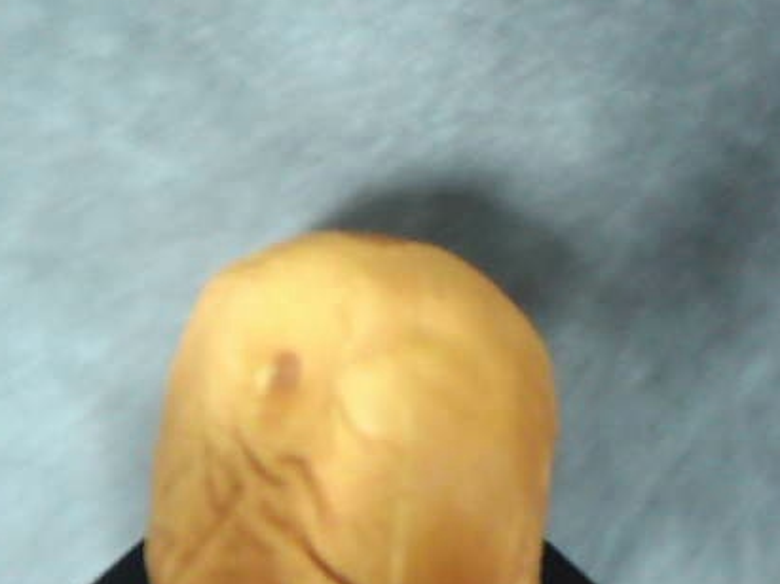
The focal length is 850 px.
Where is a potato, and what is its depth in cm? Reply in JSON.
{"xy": [359, 429], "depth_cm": 8.4}
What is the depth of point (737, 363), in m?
0.121
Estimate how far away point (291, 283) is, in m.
0.092
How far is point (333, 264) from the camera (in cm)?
9.3
